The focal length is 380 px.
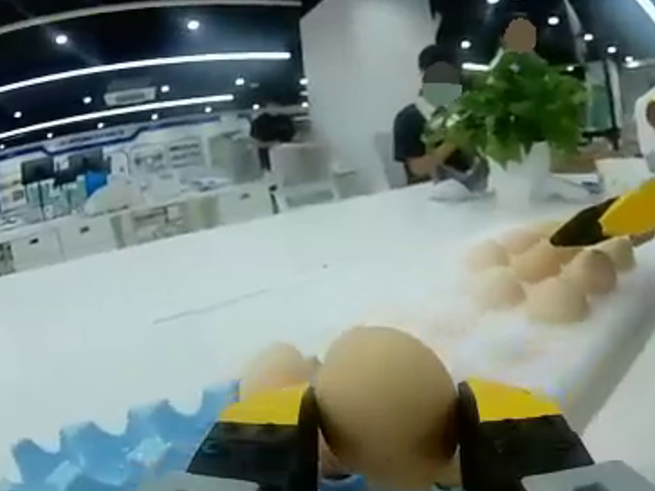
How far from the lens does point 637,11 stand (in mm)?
2971

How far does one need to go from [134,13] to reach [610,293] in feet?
15.250

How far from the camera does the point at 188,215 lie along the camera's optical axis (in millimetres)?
3174

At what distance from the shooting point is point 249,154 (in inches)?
132.84

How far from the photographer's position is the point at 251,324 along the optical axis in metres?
0.375

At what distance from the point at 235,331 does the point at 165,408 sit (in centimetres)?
17.7

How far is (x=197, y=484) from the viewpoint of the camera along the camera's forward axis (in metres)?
0.061

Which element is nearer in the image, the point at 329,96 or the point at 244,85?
the point at 329,96

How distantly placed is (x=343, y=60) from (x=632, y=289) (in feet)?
11.833

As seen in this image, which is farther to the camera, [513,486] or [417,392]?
[417,392]

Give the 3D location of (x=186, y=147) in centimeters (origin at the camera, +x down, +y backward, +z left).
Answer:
(-154.0, -582.7, 233.8)

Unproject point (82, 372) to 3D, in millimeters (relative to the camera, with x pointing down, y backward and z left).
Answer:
(124, -294, 234)

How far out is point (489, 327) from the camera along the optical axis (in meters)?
0.222

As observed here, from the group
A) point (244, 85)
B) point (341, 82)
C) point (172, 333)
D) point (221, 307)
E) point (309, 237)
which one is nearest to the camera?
point (172, 333)

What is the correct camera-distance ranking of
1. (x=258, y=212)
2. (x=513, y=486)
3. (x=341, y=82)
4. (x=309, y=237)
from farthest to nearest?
1. (x=341, y=82)
2. (x=258, y=212)
3. (x=309, y=237)
4. (x=513, y=486)

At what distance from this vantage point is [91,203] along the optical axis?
236.7 cm

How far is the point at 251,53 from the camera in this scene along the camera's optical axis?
469.3 centimetres

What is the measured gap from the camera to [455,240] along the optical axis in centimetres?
54.8

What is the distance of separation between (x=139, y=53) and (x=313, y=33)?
233.0 centimetres

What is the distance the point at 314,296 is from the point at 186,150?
6.078 metres

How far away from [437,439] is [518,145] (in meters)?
0.724

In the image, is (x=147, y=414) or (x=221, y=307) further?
(x=221, y=307)

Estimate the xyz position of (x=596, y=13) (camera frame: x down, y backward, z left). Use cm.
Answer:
(-288.3, -325.6, -331.6)
